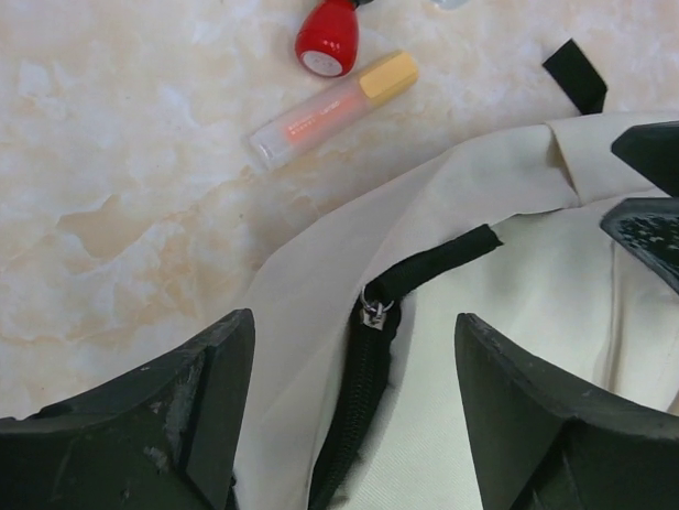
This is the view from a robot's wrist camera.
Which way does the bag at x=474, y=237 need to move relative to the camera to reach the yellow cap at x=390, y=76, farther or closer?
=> farther
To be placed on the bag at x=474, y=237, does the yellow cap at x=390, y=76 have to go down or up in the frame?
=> down
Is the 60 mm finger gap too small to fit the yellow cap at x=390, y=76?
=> no
